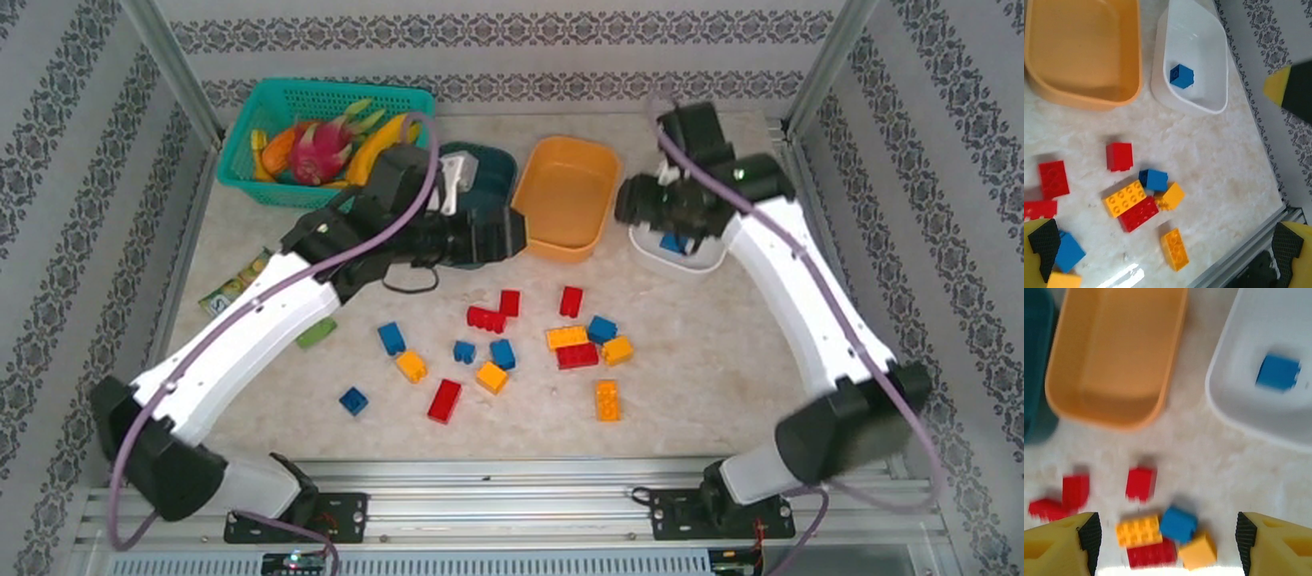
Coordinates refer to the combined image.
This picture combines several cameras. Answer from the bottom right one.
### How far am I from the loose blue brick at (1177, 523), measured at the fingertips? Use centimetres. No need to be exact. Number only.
22

